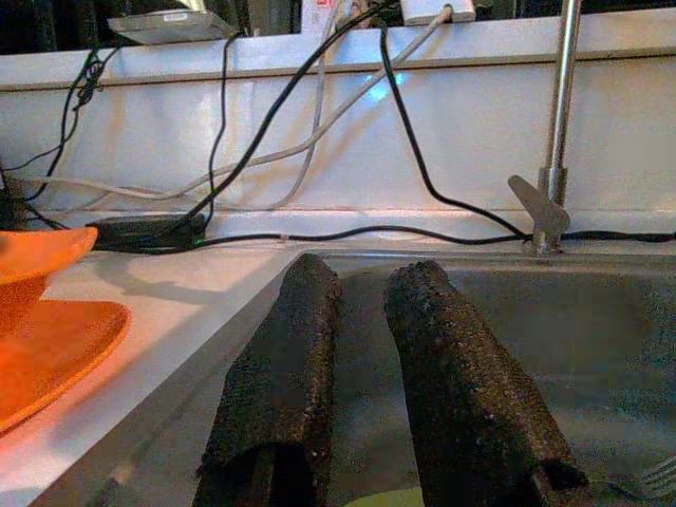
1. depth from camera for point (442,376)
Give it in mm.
Approx. 68 mm
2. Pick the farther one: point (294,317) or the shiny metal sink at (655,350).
The shiny metal sink at (655,350)
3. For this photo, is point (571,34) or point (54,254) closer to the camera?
Point (54,254)
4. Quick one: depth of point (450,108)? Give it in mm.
Approx. 469 mm
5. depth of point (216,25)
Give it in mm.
Approx. 460 mm
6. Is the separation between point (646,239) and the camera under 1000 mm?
Yes
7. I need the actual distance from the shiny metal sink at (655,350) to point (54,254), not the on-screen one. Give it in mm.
Approx. 507 mm
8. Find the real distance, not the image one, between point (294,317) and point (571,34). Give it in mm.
Approx. 437 mm
